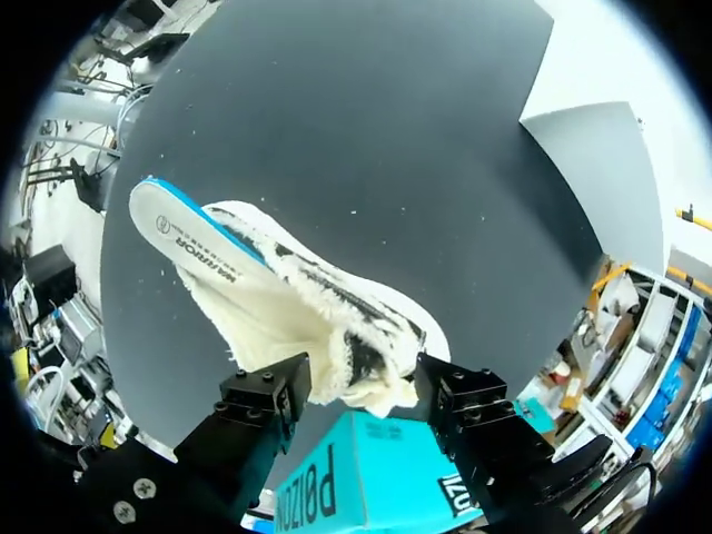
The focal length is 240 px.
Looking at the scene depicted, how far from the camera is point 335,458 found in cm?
21.0

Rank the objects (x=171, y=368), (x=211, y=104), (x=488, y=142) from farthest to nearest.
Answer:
1. (x=171, y=368)
2. (x=488, y=142)
3. (x=211, y=104)

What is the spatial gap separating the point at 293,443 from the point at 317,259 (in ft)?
0.91

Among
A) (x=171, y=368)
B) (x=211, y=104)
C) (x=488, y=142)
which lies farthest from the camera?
(x=171, y=368)

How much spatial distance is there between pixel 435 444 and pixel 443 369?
26.5 centimetres

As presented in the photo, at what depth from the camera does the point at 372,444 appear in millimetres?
219

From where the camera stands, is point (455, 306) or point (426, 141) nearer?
point (426, 141)

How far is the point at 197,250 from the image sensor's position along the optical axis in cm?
11.7

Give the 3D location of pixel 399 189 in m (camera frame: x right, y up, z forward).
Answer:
(0.031, 0.070, 0.185)

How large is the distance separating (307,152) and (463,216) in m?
0.15

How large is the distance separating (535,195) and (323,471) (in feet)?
1.35

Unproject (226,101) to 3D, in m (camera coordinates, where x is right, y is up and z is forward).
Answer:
(-0.119, 0.150, 0.137)

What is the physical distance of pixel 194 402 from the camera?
22.6 centimetres

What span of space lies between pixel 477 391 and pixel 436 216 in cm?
16.2

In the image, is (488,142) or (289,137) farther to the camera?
(488,142)

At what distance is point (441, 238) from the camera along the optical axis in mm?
204

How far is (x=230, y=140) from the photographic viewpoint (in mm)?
151

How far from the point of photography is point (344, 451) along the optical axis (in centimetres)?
20.9

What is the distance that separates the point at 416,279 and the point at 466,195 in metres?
0.09

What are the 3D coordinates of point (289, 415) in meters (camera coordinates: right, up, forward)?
(-0.029, -0.057, 0.079)

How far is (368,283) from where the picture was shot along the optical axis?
20.3 centimetres

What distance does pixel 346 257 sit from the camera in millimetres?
197
